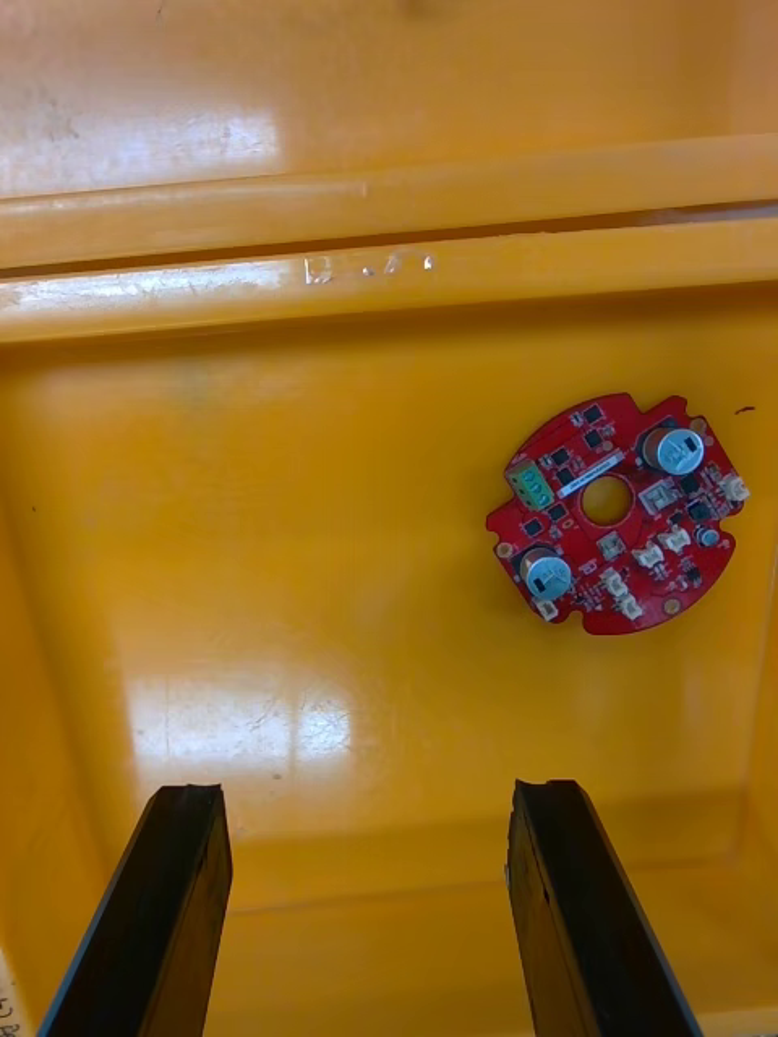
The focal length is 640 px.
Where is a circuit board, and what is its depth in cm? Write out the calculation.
Location: (671, 541)
Endpoints: (554, 418), (682, 611)
Size in the image = sqrt((682 - 554)**2 + (611 - 418)**2) = 232 px
True size ~ 9.1 cm
Depth = focal length * true size / size in the image = 640 * 9.1 / 232 = 25.1 cm
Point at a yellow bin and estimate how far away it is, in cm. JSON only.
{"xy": [268, 362], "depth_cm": 22.4}
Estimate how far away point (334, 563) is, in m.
0.249
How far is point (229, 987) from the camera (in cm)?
27.9
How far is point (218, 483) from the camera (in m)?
0.237
